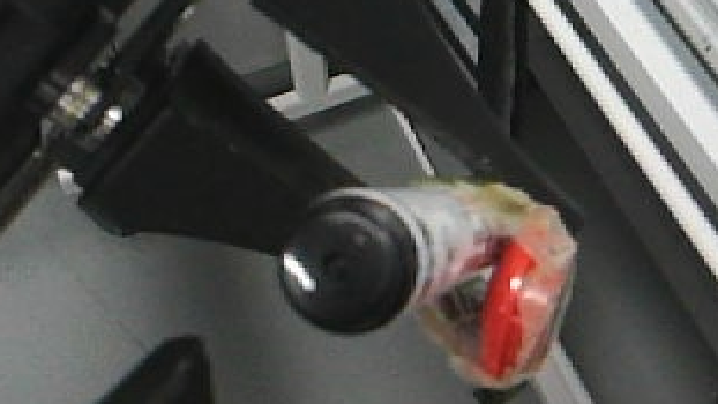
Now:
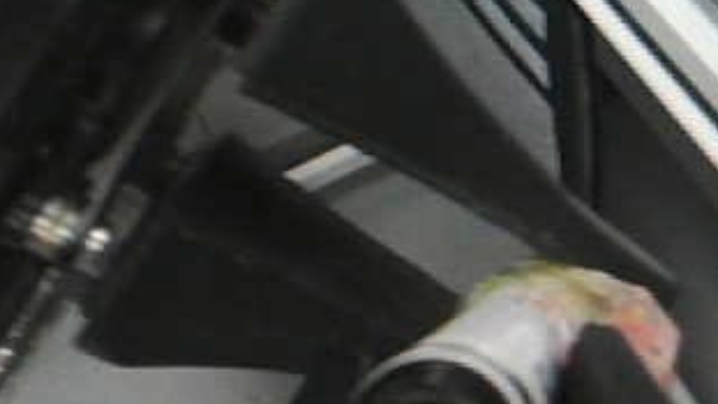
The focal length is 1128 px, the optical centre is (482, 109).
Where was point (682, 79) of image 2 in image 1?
[609, 68]
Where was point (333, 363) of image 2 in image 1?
on the gripper
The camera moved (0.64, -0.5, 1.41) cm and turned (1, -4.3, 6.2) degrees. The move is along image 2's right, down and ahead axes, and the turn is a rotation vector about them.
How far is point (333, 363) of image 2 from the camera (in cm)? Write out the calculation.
In image 1: it moves with the camera, so can't triangulate
Estimated depth ≈ 10.3 cm
